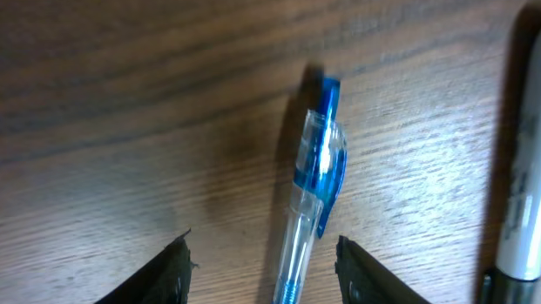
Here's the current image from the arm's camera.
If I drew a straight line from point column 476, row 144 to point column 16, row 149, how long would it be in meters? The segment joining point column 476, row 144 and point column 16, row 149 has a length of 0.157 m.
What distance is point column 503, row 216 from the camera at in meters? Point column 503, row 216 sits 0.107 m from the camera.
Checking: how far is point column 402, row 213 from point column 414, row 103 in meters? A string stretched from point column 402, row 213 to point column 414, row 103 would measure 0.042 m.
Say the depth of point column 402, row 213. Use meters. From where the picture was taken, point column 402, row 213 is about 0.107 m away.
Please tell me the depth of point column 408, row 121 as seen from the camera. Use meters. Seen from the camera, point column 408, row 121 lies at a depth of 0.093 m.
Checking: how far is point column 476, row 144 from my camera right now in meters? The depth of point column 476, row 144 is 0.097 m.
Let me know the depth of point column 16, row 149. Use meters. The distance from the camera to point column 16, row 149 is 0.095 m.
